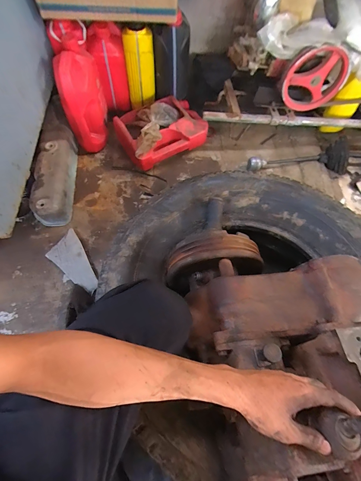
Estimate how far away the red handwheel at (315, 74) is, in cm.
77.0
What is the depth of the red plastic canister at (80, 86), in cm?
88.1
